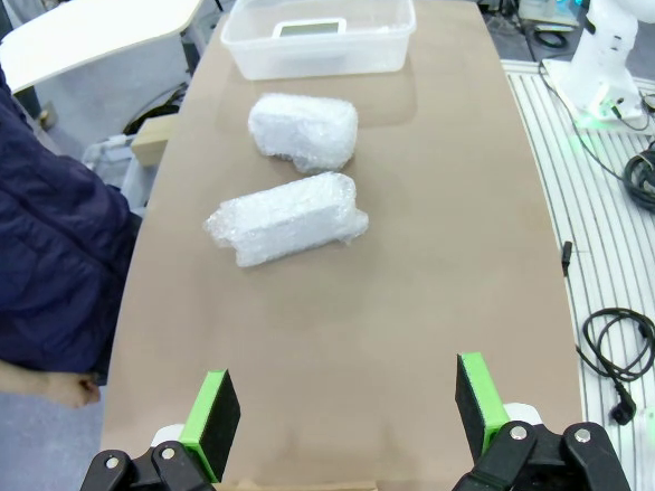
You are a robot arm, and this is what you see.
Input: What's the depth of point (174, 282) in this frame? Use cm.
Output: ~52.3cm.
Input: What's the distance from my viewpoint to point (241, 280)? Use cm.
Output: ~51.4cm.
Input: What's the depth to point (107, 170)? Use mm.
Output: ~1900mm.
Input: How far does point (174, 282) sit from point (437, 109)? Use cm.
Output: ~48.0cm.
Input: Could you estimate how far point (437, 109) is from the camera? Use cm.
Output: ~61.8cm.
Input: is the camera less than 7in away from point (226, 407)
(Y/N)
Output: Y.
